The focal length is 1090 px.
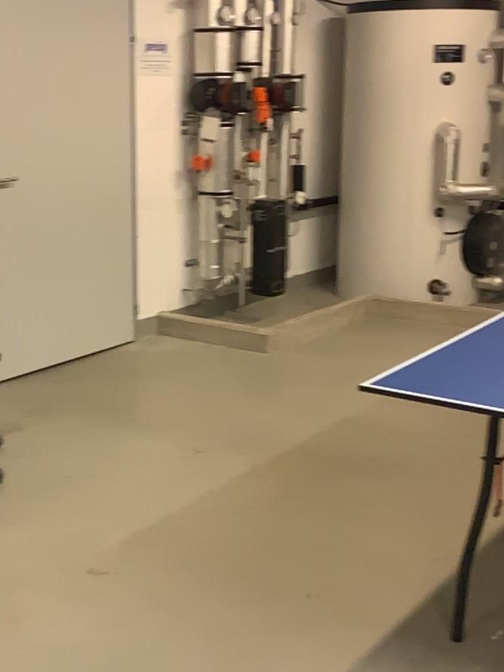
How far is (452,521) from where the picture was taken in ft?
12.7

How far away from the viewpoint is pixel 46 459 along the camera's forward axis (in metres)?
4.36

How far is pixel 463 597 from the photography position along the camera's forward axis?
10.4 feet

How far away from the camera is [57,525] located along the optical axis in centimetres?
373

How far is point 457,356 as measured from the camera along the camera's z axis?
3081 mm

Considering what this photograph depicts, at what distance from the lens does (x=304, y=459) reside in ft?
14.5

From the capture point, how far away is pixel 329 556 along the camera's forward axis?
3.56 metres
